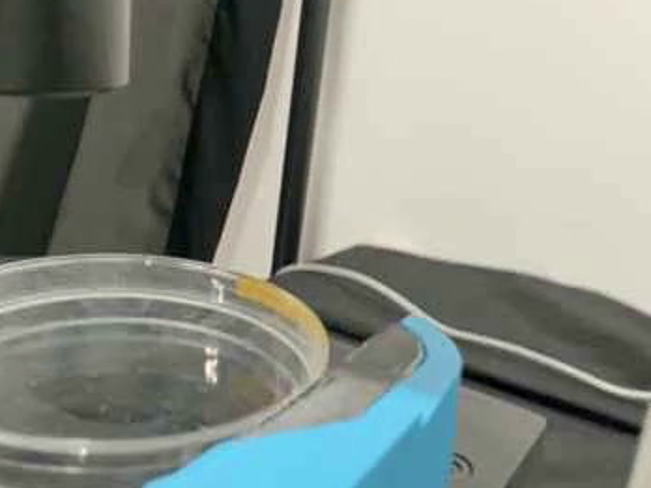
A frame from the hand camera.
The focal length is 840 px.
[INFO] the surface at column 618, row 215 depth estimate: 86.8 centimetres
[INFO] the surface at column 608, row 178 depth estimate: 86.2 centimetres
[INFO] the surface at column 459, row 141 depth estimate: 94.1 centimetres
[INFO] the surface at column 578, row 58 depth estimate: 84.6 centimetres
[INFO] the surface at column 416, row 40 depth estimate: 93.8 centimetres
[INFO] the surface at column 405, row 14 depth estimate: 93.9 centimetres
